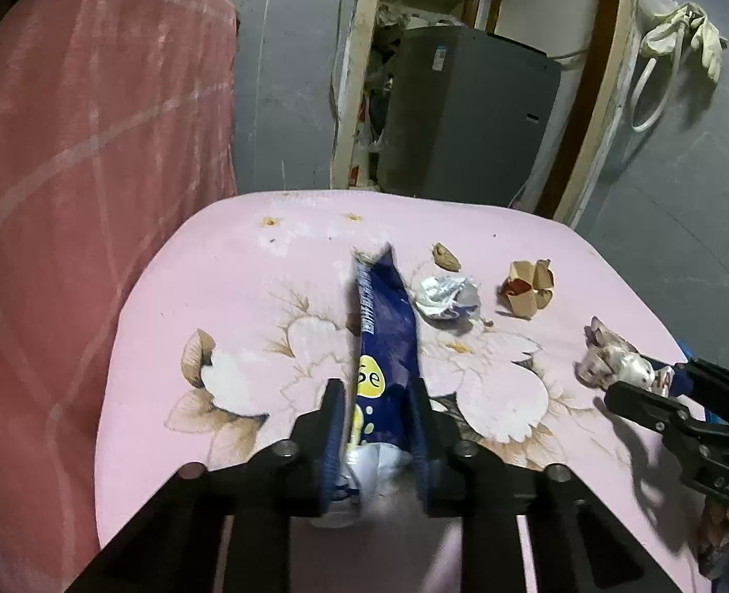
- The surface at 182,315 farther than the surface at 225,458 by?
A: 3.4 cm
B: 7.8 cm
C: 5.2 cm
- C
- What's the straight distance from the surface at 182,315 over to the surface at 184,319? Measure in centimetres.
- 0.5 cm
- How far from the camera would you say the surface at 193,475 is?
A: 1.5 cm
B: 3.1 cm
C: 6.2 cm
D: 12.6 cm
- C
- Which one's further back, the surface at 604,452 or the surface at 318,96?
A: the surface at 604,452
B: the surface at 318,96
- B
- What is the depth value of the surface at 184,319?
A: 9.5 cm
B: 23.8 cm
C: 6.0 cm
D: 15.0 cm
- D
